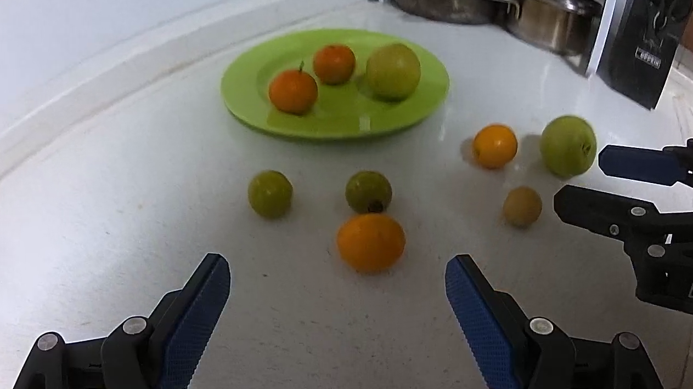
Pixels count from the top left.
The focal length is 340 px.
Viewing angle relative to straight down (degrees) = 42 deg
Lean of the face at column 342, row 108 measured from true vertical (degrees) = 84 deg
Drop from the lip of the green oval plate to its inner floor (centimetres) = 1.5 centimetres
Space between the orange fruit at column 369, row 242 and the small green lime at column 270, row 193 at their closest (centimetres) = 4.3 centimetres
